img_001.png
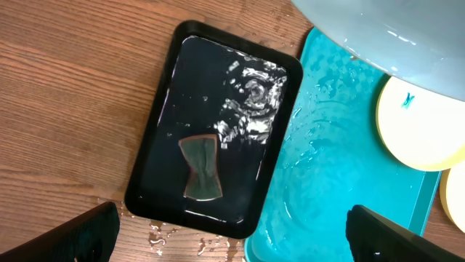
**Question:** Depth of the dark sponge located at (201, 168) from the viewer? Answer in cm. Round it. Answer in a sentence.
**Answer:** The camera's distance to the dark sponge located at (201, 168) comes out to 33 cm.

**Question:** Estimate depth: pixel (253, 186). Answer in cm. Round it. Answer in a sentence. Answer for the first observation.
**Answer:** The depth at pixel (253, 186) is 37 cm.

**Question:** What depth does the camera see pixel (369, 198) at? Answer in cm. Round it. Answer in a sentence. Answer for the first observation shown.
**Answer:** Pixel (369, 198) sits 40 cm from the camera.

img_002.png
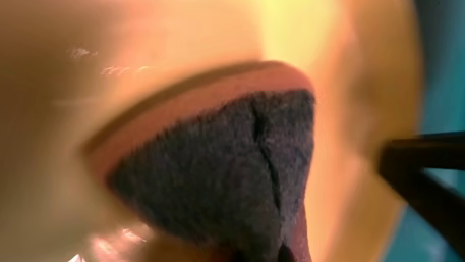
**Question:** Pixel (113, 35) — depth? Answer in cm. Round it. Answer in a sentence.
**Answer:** From where the picture was taken, pixel (113, 35) is about 8 cm away.

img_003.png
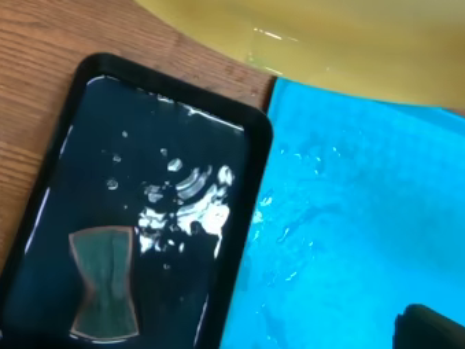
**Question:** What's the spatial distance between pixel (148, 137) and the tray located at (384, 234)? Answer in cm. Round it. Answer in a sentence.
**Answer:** The Euclidean distance from pixel (148, 137) to the tray located at (384, 234) measures 26 cm.

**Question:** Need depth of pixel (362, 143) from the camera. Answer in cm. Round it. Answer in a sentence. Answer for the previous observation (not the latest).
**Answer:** The image puts pixel (362, 143) at a depth of 14 cm.

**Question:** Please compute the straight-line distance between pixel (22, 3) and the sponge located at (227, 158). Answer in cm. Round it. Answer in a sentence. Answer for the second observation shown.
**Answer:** The distance separating pixel (22, 3) and the sponge located at (227, 158) is roughly 6 cm.

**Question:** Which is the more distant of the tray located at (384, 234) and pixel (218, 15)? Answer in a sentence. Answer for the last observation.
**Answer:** When the tray located at (384, 234) and pixel (218, 15) are compared by camera distance, the farther is the tray located at (384, 234).

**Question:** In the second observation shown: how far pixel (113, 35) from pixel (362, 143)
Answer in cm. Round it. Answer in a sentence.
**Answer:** A straight line from pixel (113, 35) to pixel (362, 143) would be 10 cm long.

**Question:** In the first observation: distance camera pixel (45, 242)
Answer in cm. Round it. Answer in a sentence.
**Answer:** Pixel (45, 242) has a depth from the camera of 6 cm.

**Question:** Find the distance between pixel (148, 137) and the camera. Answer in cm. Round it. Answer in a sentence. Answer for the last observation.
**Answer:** The camera is separated from pixel (148, 137) by 41 cm.

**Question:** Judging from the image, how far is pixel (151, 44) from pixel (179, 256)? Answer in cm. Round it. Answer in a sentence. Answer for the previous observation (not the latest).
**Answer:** Measured point to point, pixel (151, 44) and pixel (179, 256) are 6 cm apart.

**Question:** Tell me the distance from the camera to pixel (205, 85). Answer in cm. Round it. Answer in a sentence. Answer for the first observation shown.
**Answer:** Pixel (205, 85) has a depth from the camera of 35 cm.

